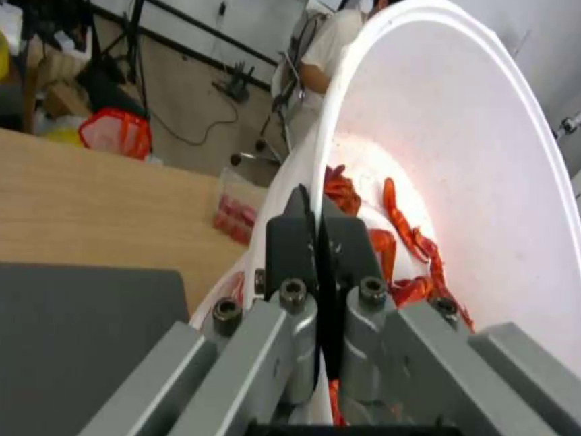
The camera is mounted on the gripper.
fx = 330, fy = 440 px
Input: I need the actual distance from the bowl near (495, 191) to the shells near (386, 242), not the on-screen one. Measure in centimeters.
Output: ~8.6 centimeters
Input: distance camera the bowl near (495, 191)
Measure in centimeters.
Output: ~24.1 centimeters
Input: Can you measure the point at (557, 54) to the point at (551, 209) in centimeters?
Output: ~520.5 centimeters
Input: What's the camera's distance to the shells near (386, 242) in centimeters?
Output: ~23.6 centimeters
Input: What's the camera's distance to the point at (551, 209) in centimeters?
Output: ~22.4 centimeters
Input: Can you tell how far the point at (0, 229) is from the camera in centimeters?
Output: ~44.5 centimeters
